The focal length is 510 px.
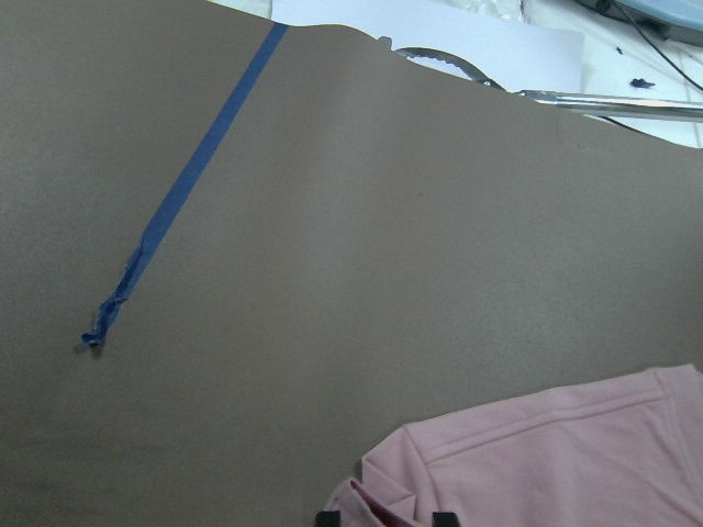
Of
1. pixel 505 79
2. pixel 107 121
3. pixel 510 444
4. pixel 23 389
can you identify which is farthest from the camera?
pixel 505 79

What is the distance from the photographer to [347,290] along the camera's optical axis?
24.7cm

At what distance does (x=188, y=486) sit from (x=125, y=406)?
4.1 cm

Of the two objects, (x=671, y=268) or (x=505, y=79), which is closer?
(x=671, y=268)

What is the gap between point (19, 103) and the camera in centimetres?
27.5

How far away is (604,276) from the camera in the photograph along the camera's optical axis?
0.280m

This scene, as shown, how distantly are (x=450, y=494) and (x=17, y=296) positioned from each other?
0.199 m

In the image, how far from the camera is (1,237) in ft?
0.758

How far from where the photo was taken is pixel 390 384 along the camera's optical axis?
0.225m

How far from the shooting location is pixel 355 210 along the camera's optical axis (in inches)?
10.82

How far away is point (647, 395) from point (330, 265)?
0.165m

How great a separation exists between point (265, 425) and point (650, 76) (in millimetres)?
621

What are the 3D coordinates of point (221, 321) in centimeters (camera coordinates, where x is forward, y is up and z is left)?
(22.8, -2.4, 5.8)

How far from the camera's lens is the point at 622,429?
23.2 cm

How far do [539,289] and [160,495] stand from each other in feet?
0.656

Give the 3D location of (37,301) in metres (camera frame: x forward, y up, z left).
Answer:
(0.218, -0.015, 0.135)

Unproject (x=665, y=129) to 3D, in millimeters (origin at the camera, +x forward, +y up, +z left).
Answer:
(543, 147, -334)

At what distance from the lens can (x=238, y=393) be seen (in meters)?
0.212

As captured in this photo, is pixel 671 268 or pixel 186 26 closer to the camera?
pixel 671 268

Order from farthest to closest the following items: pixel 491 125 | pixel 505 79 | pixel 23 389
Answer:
pixel 505 79
pixel 491 125
pixel 23 389

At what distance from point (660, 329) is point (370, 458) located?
17.1cm

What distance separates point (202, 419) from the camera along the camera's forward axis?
0.204m
